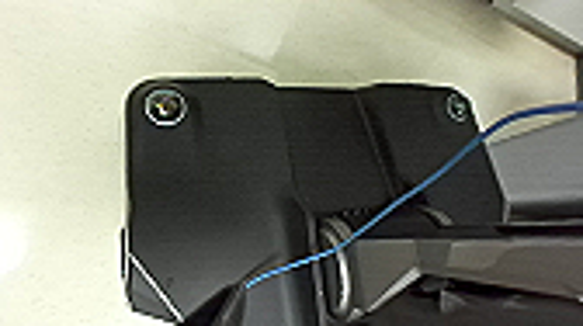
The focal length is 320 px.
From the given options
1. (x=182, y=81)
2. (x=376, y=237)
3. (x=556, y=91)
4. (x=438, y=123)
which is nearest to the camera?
(x=376, y=237)

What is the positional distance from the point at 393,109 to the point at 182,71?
19.90 inches

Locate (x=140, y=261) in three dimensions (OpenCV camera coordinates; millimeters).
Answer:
(-184, 121, 385)

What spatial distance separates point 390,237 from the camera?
13.15 inches

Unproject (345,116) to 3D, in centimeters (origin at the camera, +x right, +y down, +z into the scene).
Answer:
(10.0, -8.7, 58.6)

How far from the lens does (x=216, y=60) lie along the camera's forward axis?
0.803m

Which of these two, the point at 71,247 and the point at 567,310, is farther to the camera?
the point at 71,247

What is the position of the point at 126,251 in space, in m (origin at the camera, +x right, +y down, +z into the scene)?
(-0.200, 0.108, 0.383)

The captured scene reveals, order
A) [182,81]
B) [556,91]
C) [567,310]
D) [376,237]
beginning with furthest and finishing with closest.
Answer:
[556,91] > [182,81] > [376,237] > [567,310]

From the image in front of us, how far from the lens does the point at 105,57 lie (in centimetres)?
71.1

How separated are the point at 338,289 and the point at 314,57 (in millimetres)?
699

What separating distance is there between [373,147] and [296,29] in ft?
1.649

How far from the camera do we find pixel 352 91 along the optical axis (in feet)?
2.026

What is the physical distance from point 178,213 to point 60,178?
0.387m

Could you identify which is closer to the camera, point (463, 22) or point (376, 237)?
point (376, 237)

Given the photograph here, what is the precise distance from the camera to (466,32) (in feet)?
3.694

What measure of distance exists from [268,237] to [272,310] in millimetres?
90

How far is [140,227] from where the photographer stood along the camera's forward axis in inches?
15.62

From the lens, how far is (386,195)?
0.541 metres

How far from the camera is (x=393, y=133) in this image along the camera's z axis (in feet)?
1.826

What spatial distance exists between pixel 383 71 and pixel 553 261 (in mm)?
855

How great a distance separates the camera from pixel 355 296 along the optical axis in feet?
1.180

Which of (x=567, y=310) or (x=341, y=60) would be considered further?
(x=341, y=60)
